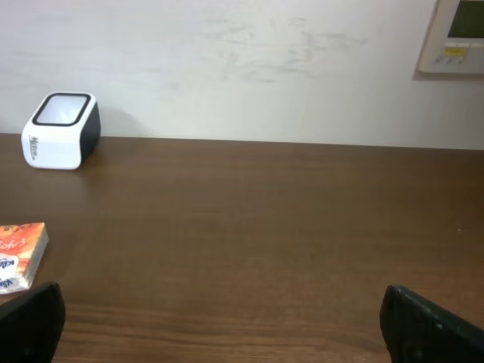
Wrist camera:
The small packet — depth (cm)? 28.9
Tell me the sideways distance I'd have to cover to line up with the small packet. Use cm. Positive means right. -19.5
